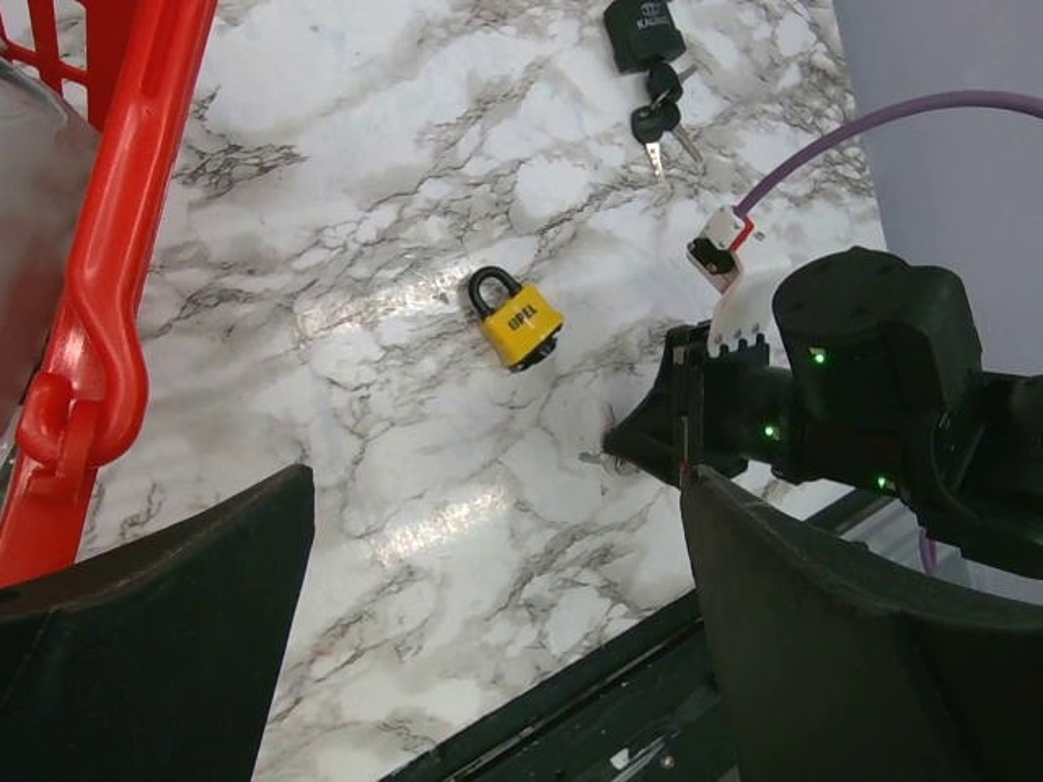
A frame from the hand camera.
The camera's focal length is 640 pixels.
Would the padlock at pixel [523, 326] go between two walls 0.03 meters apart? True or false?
false

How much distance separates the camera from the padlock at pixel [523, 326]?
419 millimeters from the camera.

